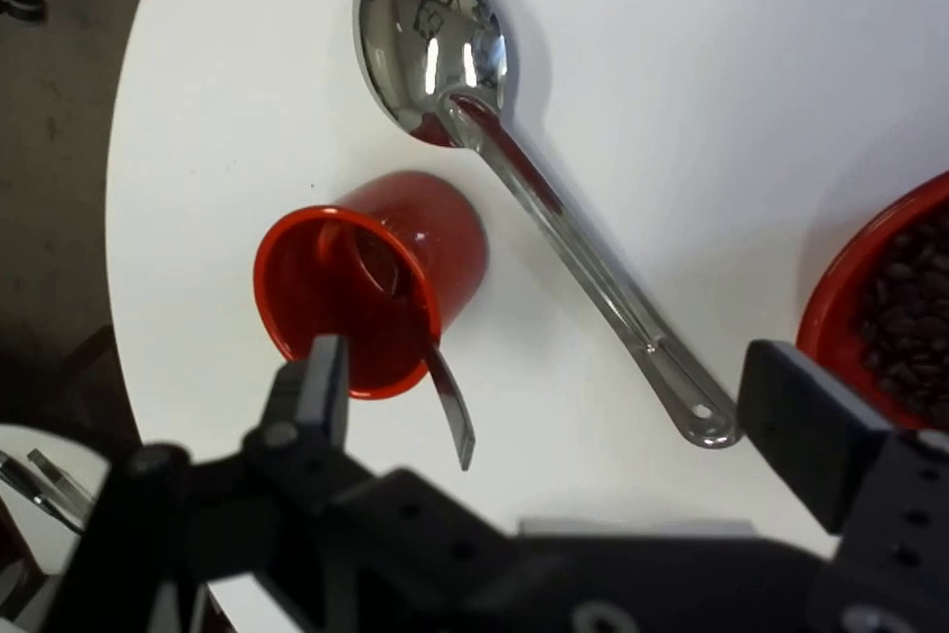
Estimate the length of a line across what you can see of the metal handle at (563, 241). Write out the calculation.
Actual size ≈ 20.7 cm
Edge pixels: (447, 99), (729, 445)
Size in the image = √((729 − 447)² + (445 − 99)²) = 446 px
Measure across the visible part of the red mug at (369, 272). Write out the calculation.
Actual size ≈ 8.4 cm
Edge pixels: (282, 219), (451, 322)
Size in the image = √((451 − 282)² + (322 − 219)²) = 198 px
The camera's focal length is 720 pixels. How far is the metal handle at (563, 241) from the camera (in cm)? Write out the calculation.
Depth = focal length × actual size / size in the image = 720 × 20.7 / 446 = 33.4 cm
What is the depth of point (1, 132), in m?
1.51
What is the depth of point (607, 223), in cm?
32.6
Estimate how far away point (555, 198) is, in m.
0.32
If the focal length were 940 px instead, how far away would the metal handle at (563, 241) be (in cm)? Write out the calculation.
Depth = focal length × actual size / size in the image = 940 × 20.7 / 446 = 43.6 cm
